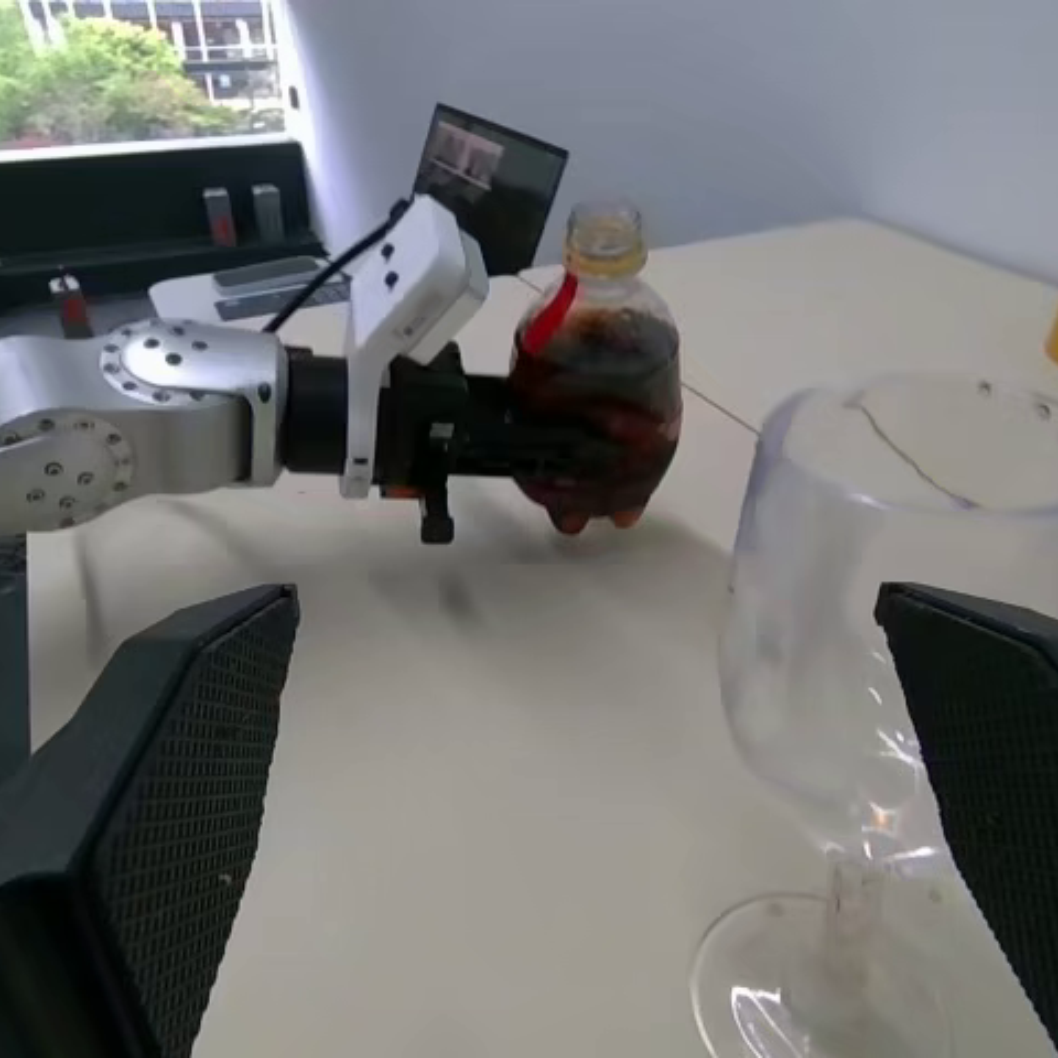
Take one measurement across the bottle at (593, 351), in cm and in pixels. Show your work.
True size ≈ 13.1 cm
Edge pixels: (587, 204), (600, 517)
Apparent size = sqrt((600 - 587)^2 + (517 - 204)^2) = 313 px
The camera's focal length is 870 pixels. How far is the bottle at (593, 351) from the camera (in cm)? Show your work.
Depth = focal length * true size / apparent size = 870 * 13.1 / 313 = 36.4 cm
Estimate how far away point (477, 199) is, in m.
0.87
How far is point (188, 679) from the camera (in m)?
0.07
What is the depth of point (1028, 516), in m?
0.13
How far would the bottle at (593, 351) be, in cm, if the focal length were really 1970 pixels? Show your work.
Depth = focal length * true size / apparent size = 1970 * 13.1 / 313 = 82.5 cm
